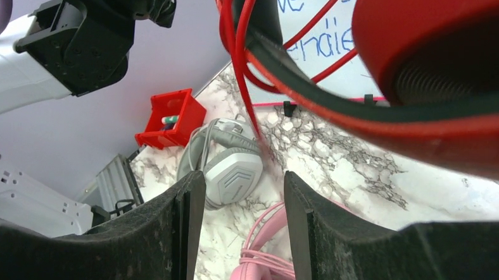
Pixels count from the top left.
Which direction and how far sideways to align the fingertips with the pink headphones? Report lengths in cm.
right 2.0cm
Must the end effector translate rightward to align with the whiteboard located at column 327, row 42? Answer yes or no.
yes
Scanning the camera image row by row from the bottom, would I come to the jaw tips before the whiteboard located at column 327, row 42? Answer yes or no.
yes
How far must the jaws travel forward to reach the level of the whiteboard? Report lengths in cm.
about 35.0cm
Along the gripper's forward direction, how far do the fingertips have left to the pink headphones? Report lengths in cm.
about 2.7cm
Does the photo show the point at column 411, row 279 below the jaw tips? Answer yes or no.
yes
